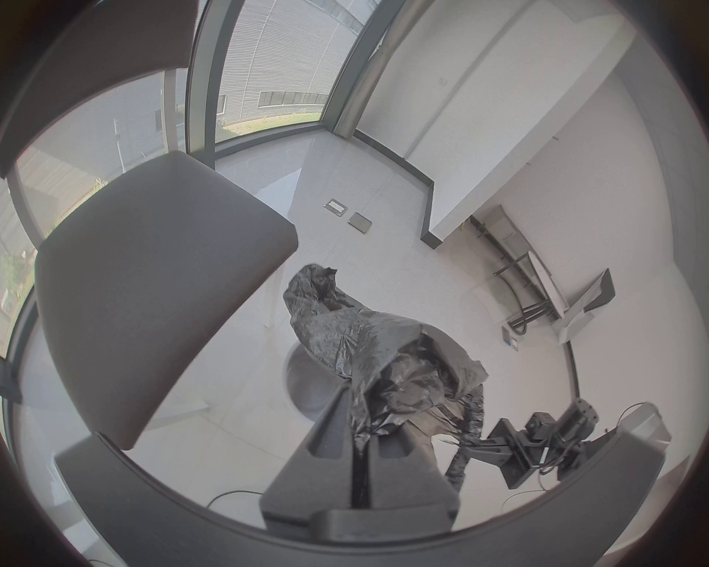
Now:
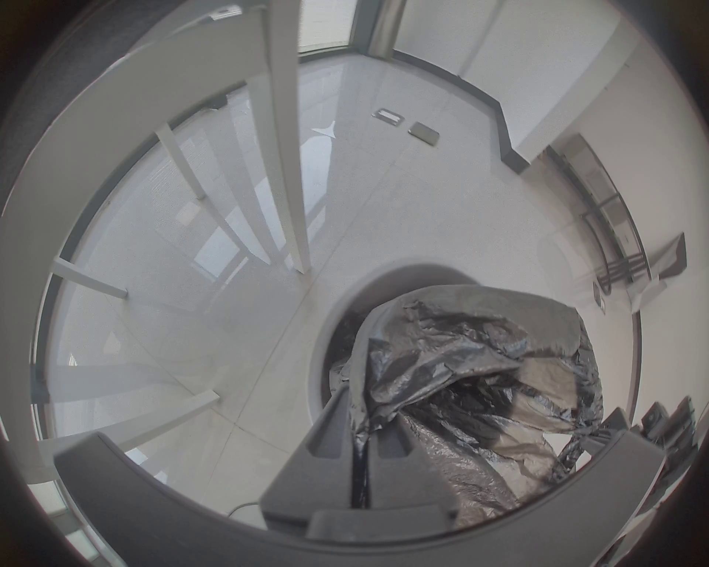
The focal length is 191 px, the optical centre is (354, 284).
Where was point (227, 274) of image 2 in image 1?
hidden
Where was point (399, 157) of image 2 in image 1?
[337, 245]
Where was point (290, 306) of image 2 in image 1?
[259, 347]
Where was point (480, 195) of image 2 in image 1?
[395, 271]
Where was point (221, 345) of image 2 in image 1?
[212, 371]
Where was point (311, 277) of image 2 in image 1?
[273, 330]
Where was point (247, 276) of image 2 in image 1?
[231, 326]
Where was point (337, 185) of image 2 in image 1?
[292, 267]
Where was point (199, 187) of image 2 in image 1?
hidden
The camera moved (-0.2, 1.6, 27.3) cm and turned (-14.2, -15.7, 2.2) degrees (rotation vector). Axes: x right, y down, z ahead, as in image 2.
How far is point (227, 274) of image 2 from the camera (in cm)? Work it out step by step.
Same point in image 1: hidden, so can't triangulate
Depth by eye ≈ 36.1 cm
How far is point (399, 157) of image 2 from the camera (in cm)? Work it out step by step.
Same point in image 1: (337, 245)
Lens distortion: too large to triangulate
Depth by eye ≈ 55.7 cm
